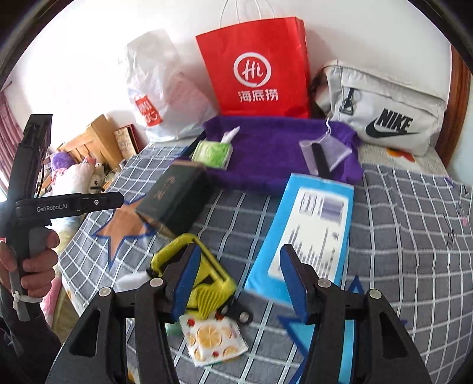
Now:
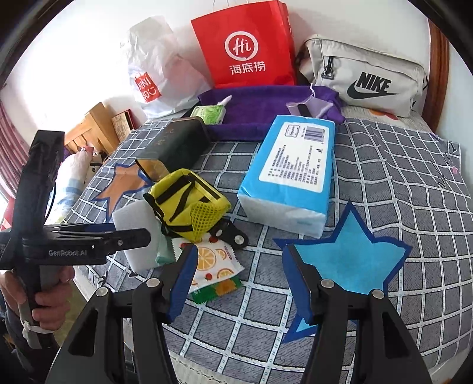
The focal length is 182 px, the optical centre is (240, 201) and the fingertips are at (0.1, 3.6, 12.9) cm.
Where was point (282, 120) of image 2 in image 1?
[297, 183]
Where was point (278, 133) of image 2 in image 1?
[293, 206]
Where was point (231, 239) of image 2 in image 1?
[236, 316]
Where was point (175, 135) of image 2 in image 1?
[176, 187]
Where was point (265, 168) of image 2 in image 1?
[275, 259]
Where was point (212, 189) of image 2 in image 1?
[218, 267]
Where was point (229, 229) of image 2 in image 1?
[234, 306]
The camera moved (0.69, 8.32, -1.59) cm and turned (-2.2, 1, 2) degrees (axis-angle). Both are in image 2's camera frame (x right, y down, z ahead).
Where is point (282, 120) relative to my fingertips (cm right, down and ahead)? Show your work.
Match in image 1: (297, 183)
Lens distortion: too large to triangulate
Depth ≈ 23.8 cm
Right of the camera ≈ 6.1 cm
Down from the camera ≈ -11.6 cm
From the fingertips = (right, down, depth) - fingertips = (6.1, -11.6, 23.8) - (0.1, 3.6, 12.9) = (6.0, -15.2, 10.9) cm
Would the fingertips close on that exact spot? no
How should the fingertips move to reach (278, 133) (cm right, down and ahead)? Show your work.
Match in image 1: (293, 206)
Lens distortion: too large to triangulate
Depth ≈ 21.9 cm
Right of the camera ≈ 4.9 cm
Down from the camera ≈ -8.7 cm
From the fingertips = (right, down, depth) - fingertips = (4.9, -8.7, 21.9) - (0.1, 3.6, 12.9) = (4.8, -12.3, 9.0) cm
Would the fingertips close on that exact spot? no
